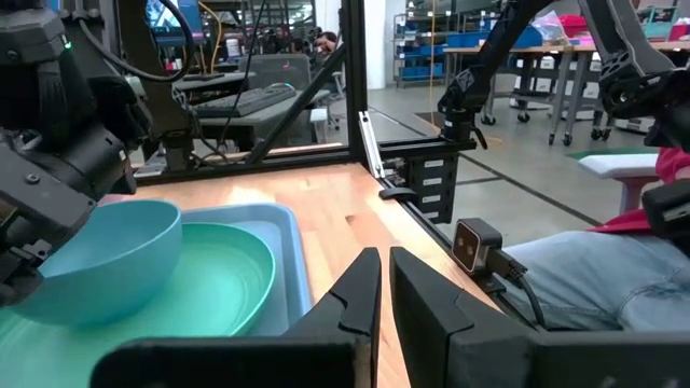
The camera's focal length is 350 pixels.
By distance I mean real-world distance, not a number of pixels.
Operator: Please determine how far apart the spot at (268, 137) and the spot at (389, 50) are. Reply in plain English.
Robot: The distance from the spot at (268, 137) to the spot at (389, 50) is 526.2 cm.
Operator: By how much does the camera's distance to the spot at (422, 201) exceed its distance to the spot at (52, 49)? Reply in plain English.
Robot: Compared with the spot at (52, 49), the spot at (422, 201) is farther from the lens by 62.6 cm.
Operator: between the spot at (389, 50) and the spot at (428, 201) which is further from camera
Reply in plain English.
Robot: For the spot at (389, 50) versus the spot at (428, 201), the deeper object is the spot at (389, 50).
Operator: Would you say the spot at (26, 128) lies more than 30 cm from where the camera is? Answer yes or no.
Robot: No.
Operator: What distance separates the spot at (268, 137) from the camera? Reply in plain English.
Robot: The distance from the camera to the spot at (268, 137) is 70.7 cm.
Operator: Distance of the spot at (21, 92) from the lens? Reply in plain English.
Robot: The camera sees the spot at (21, 92) at a depth of 20.2 cm.
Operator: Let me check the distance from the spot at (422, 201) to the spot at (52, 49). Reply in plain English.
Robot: From the spot at (422, 201) to the spot at (52, 49) it is 72.4 cm.
